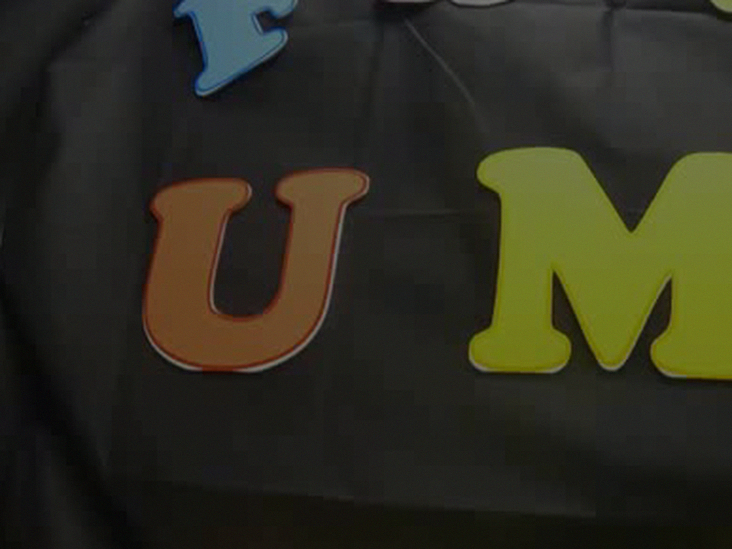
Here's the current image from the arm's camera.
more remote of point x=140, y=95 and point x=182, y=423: Point x=140, y=95
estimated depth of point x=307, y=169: 76 centimetres
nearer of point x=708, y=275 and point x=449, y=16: Point x=708, y=275
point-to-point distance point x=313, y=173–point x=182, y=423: 37 centimetres
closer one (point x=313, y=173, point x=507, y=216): Point x=507, y=216
